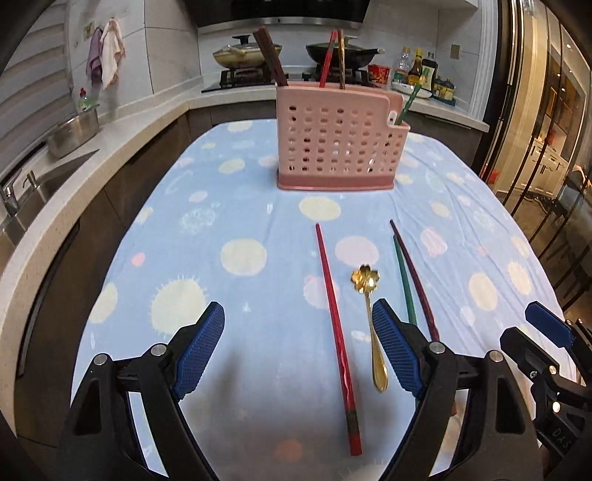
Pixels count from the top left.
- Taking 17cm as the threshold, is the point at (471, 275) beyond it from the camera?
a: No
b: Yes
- b
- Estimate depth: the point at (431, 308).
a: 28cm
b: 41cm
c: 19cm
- c
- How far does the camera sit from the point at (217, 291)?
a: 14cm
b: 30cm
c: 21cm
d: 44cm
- c
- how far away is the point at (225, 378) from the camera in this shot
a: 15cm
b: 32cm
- a
